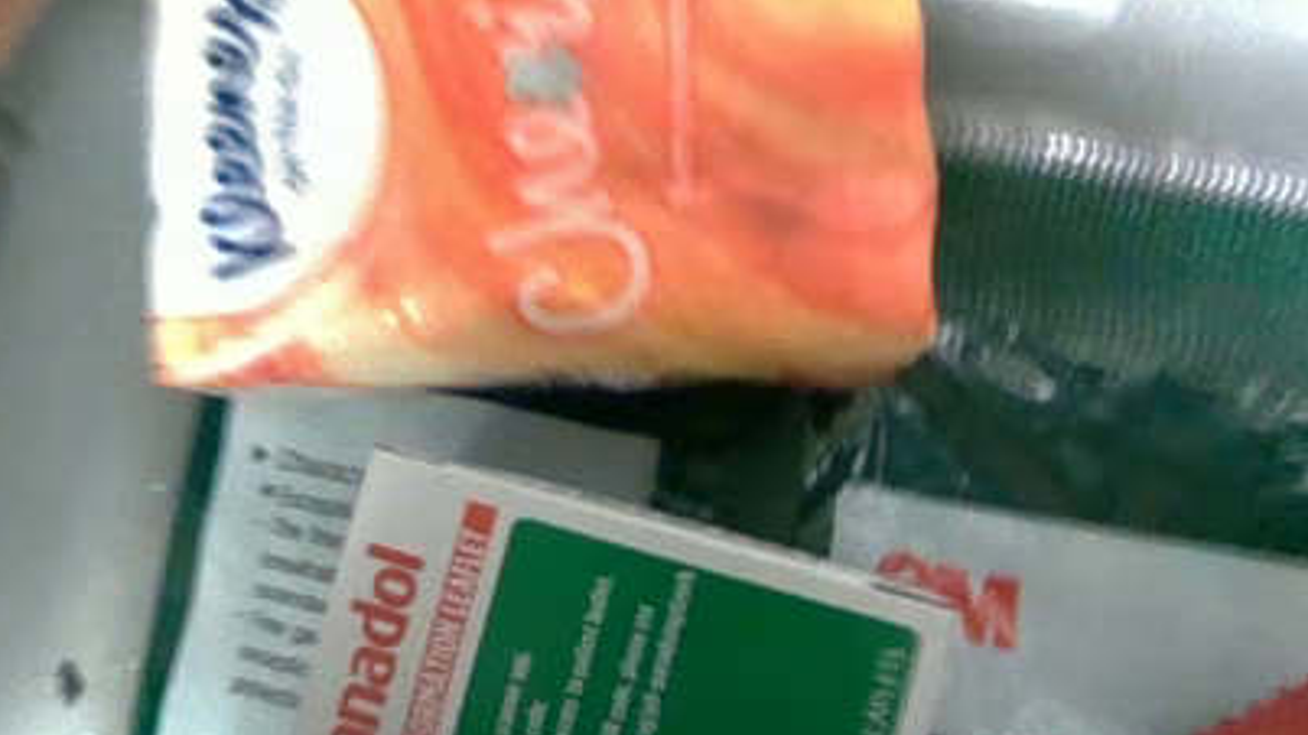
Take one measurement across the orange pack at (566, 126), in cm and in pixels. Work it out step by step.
Physical size ≈ 7.0 cm
Endpoints: (154, 126), (925, 126)
Apparent size = 925 - 154 = 771 px
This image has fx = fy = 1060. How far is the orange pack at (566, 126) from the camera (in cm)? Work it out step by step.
Distance = focal length · physical size / apparent size = 1060 · 7.0 / 771 = 9.6 cm
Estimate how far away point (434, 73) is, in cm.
9.4
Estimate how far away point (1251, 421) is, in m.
0.113
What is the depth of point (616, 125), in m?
0.094
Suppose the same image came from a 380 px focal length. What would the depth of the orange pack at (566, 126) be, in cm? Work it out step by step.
Distance = focal length · physical size / apparent size = 380 · 7.0 / 771 = 3.5 cm
